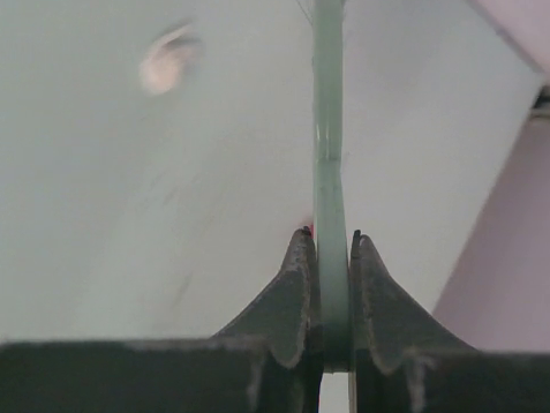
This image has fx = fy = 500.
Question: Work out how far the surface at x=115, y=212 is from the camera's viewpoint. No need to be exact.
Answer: 34 cm

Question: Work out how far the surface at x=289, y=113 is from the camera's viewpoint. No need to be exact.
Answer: 37 cm

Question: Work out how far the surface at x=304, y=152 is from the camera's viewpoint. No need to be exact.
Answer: 38 cm

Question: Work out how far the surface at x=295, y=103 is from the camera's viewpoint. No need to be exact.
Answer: 37 cm

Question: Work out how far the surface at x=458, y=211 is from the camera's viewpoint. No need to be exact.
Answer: 46 cm

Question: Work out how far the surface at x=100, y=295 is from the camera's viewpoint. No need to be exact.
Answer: 35 cm

